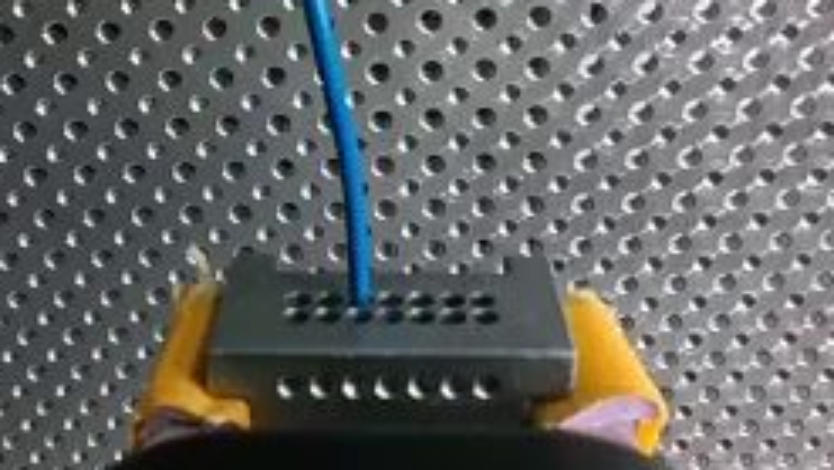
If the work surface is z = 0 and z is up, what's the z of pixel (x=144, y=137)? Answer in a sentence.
Pixel (x=144, y=137) is 0.0 inches above the work surface.
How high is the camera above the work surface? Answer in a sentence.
The camera is 14.0 inches above the work surface.
